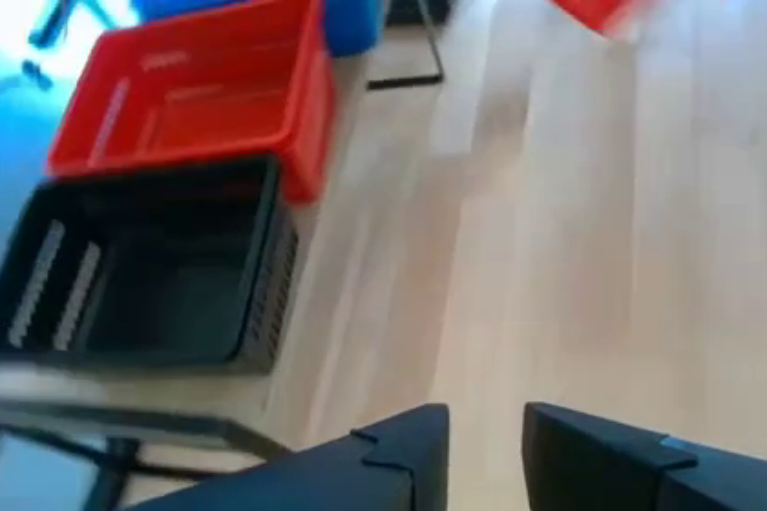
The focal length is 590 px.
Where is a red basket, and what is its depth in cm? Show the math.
Pixel: (205, 84)
Edge pixels: (80, 77), (333, 104)
Apparent span = √((333 - 80)² + (104 - 77)²) = 254 px
True span ≈ 16.0 cm
Distance from the camera = focal length · true span / apparent span = 590 · 16.0 / 254 = 37.2 cm
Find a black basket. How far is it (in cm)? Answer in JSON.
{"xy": [145, 276], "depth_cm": 35.3}
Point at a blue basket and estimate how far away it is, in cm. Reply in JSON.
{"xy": [360, 35], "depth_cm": 40.0}
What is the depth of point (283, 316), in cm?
32.2
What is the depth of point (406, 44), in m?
0.665
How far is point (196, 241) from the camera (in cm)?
35.3
